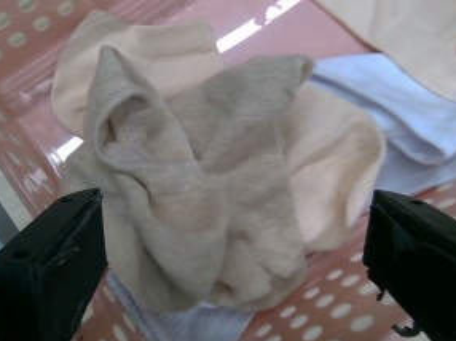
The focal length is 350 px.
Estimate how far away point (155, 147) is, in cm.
14.0
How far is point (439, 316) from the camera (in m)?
0.071
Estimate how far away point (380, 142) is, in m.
0.168
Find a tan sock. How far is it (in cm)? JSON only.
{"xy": [228, 113], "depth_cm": 14.5}
